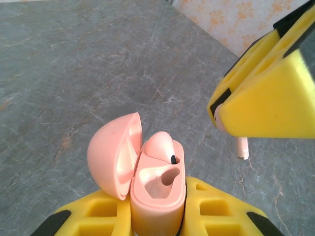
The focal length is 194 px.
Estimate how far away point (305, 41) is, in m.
0.066
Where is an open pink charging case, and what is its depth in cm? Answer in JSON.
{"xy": [156, 199], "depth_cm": 6.5}
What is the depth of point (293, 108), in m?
0.072
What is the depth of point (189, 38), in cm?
56.7
